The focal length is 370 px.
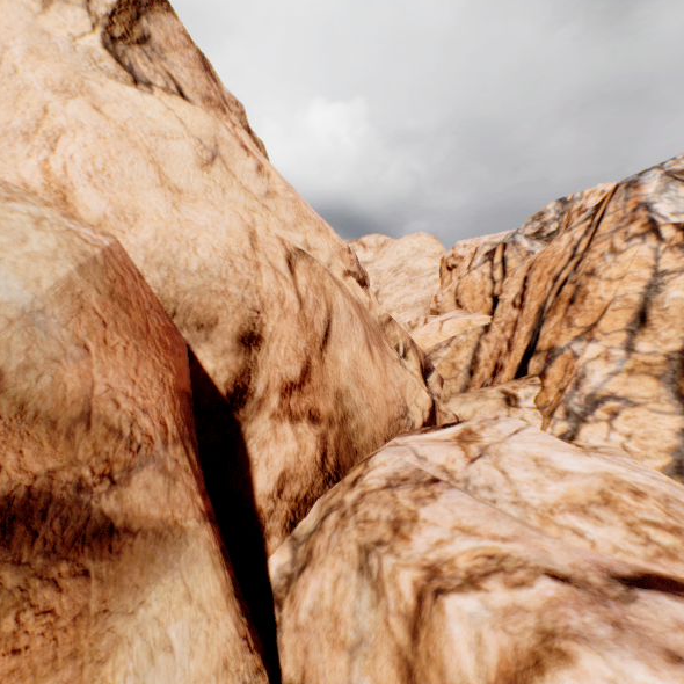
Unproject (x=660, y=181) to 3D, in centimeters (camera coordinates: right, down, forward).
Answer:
(1146, -580, 1371)

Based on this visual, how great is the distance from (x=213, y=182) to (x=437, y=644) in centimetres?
742

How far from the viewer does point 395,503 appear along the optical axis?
411 centimetres

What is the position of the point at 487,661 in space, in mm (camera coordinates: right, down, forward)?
(863, 1901, 2242)

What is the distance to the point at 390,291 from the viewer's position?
41.7m

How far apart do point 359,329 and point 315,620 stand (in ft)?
15.2

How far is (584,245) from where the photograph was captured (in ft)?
52.1

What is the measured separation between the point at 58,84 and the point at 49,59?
26.5 inches

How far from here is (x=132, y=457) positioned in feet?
9.64

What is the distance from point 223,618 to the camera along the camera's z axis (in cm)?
302

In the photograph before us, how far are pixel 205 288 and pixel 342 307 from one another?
264cm

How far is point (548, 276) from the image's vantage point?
56.7 feet

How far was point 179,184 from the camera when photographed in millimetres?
6312

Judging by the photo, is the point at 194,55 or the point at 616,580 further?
the point at 194,55

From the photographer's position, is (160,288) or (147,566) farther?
(160,288)

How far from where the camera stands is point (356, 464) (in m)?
6.18

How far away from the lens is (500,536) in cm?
319

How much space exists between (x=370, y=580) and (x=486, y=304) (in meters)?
29.0

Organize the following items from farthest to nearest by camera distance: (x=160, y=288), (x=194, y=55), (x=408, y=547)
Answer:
(x=194, y=55) → (x=160, y=288) → (x=408, y=547)

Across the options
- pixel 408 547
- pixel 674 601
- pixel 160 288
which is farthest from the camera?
pixel 160 288

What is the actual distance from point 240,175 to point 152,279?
3929 millimetres

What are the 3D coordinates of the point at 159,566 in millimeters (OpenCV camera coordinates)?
(-1468, 1797, 2939)

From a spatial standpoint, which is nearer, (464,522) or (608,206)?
(464,522)
